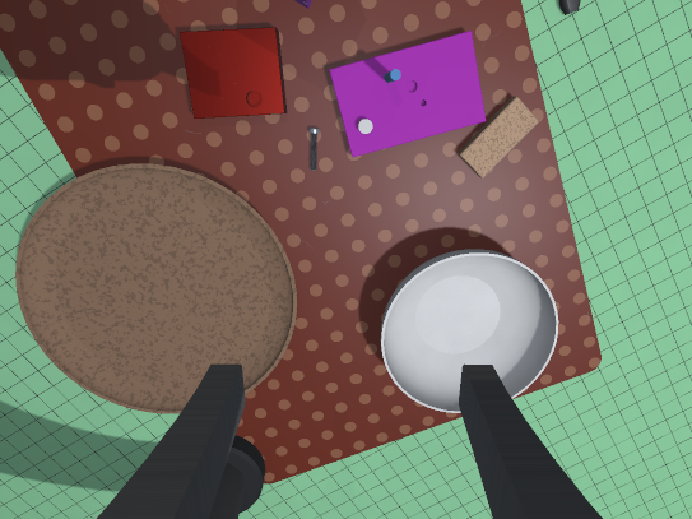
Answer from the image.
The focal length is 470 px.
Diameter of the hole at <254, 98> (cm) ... 1.2
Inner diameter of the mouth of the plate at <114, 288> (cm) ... 21.8
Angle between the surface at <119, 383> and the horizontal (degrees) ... 23
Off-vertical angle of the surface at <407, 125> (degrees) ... 90
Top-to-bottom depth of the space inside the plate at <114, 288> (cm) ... 1.2
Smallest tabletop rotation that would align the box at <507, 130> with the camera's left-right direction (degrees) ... 47
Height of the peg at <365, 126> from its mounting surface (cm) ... 0.7
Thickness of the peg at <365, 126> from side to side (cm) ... 1.1
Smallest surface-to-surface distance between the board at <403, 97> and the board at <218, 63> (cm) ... 3.5
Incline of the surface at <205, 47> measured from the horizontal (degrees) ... 0
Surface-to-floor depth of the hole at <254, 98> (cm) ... 0.6
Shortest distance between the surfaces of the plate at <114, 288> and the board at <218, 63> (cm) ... 3.9
